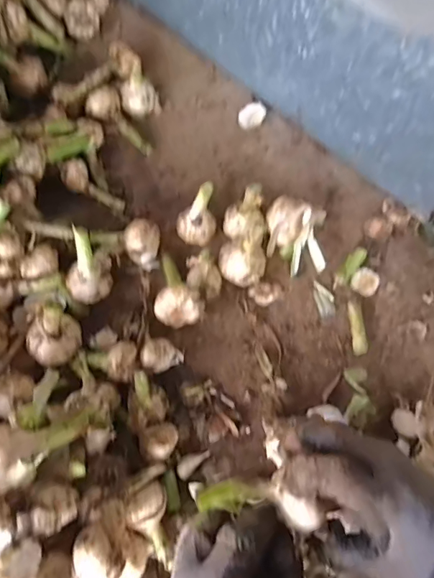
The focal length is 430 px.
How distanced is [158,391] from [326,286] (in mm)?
272

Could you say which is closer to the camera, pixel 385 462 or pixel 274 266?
pixel 385 462

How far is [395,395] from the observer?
21.45 inches

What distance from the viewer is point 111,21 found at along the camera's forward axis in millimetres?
735

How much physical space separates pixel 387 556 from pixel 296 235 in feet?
1.25

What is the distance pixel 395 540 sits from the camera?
0.28 metres

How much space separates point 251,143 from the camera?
0.68m

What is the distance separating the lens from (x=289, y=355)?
551 mm

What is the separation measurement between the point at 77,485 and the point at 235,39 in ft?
2.10

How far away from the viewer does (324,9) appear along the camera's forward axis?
509 millimetres

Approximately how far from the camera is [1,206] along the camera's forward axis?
1.442 ft

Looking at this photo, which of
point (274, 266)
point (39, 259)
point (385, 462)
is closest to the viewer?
point (385, 462)

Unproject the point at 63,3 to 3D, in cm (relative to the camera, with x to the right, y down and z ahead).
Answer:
(-25.1, -46.9, 69.8)

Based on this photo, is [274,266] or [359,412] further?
[274,266]

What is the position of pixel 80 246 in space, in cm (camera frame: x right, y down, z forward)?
(-16.3, -5.0, 50.7)

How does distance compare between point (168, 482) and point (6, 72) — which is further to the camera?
point (6, 72)

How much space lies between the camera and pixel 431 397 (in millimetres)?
548

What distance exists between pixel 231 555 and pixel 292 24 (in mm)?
597

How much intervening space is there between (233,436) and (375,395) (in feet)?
0.61

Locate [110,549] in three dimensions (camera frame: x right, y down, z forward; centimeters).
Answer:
(-9.0, 22.0, 35.9)

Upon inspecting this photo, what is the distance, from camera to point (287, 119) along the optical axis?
683 mm

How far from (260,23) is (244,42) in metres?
0.05

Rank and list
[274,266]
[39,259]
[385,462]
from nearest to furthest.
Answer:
[385,462]
[39,259]
[274,266]
